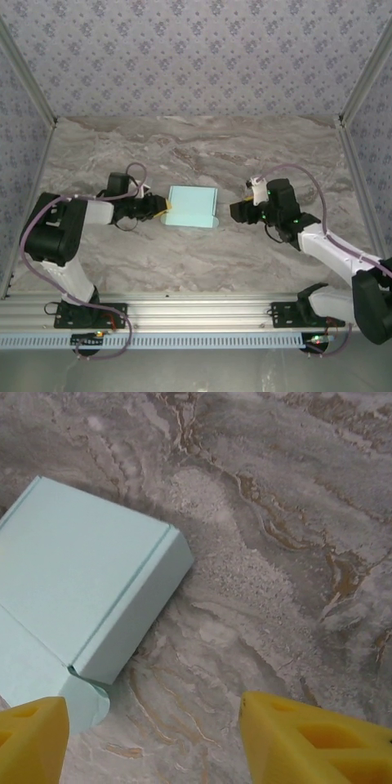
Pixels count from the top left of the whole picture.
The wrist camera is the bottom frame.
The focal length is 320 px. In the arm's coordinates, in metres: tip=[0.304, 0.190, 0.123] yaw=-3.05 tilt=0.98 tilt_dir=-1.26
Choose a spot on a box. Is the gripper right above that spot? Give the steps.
Box: pixel (75, 580)
Where the gripper would land: (212, 735)
Offset right in the image ~ -0.068 m
Offset up in the image ~ 0.088 m
Image right, in the arm's axes = (cos(yaw), sin(yaw)) = (cos(-3.05), sin(-3.05)) = (-0.996, -0.091)
Image up, in the arm's axes = (-sin(yaw), cos(yaw)) = (0.091, -0.996)
Move = offset right * image right + offset up * image up = -0.068 * (-0.996, -0.091) + 0.088 * (0.091, -0.996) = (0.076, -0.081) m
New position = tip + move = (0.304, 0.190) + (0.076, -0.081) = (0.380, 0.109) m
Distance to move = sqrt(0.076**2 + (-0.081)**2) = 0.111 m
Lined up (within 0.02 m)? 0.111 >= 0.02, so no
